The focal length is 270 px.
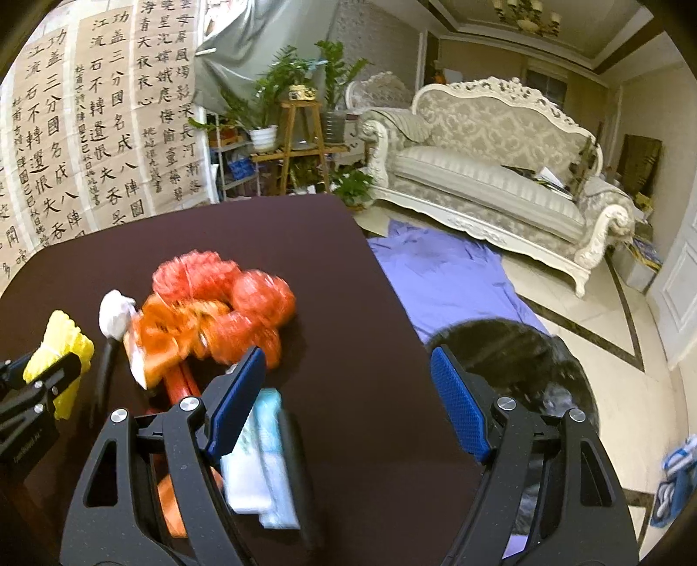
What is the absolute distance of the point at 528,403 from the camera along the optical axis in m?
0.301

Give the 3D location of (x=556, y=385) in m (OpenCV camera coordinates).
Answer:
(0.291, 0.145, 0.275)

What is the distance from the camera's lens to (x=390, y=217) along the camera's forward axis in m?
1.754

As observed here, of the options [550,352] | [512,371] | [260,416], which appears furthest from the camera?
[512,371]

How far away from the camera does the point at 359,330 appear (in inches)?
8.66

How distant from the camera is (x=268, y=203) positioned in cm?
41.0

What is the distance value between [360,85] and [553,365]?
3.369 metres

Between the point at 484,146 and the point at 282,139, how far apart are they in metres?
1.459

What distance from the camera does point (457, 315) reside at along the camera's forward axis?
42.84 inches

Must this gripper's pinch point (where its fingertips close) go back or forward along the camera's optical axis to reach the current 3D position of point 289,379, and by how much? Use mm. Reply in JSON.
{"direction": "forward", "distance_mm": 50}

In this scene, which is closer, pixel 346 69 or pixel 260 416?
pixel 260 416

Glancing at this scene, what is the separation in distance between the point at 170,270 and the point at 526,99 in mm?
2408

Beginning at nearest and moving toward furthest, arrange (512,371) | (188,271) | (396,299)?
1. (188,271)
2. (396,299)
3. (512,371)

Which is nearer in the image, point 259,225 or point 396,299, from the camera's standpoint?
point 396,299

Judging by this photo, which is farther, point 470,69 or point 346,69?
point 470,69

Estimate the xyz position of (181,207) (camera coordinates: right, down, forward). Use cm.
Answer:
(-80.2, -35.5, 106.7)

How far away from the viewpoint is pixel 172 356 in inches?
5.46

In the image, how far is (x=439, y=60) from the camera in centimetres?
356.0

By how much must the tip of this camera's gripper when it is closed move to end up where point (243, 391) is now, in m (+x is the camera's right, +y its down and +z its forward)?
(-0.038, 0.002, -0.046)

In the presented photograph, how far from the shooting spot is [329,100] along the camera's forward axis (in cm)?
124.9

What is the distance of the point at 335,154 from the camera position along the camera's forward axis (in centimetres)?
236.1

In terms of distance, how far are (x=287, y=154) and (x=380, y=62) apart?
2853mm

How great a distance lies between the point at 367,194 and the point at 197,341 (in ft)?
5.269

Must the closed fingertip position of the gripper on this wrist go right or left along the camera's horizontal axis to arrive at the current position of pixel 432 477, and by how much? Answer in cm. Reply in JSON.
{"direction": "right", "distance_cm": 5.0}

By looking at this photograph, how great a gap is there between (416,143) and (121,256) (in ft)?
6.102

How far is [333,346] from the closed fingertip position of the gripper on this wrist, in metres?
0.079

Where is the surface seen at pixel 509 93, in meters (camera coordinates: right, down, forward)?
(1.264, -1.496, 1.445)
